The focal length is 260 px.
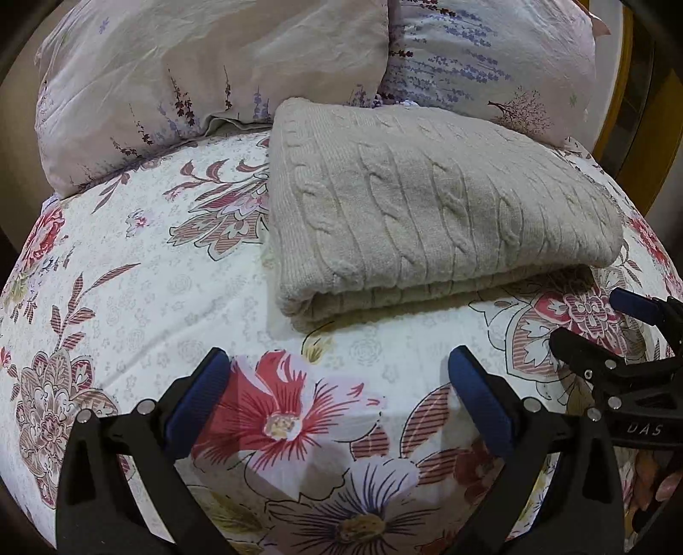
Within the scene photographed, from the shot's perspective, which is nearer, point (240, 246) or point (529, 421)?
point (529, 421)

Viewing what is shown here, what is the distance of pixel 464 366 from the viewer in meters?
0.09

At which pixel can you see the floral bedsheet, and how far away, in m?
(141, 299), 0.113 m

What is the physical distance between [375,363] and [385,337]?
1.3cm

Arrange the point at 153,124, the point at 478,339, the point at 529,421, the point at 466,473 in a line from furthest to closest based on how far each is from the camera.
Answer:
1. the point at 153,124
2. the point at 478,339
3. the point at 466,473
4. the point at 529,421

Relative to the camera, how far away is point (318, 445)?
88 millimetres

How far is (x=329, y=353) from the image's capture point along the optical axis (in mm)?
109

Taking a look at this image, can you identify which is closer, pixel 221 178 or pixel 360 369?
pixel 360 369

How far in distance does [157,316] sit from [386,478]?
12.8cm

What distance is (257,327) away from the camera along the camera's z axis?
0.11 m

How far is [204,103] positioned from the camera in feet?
0.57

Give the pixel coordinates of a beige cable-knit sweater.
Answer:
(431, 209)

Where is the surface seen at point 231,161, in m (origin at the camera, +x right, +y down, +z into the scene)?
(-0.089, -0.100, 0.183)

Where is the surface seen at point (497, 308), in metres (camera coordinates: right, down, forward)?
(0.086, 0.013, 0.125)

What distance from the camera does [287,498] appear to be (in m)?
0.07

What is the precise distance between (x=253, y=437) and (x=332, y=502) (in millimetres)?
41

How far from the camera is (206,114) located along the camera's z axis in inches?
7.28

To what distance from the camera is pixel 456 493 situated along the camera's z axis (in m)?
0.08

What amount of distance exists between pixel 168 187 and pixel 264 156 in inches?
3.25
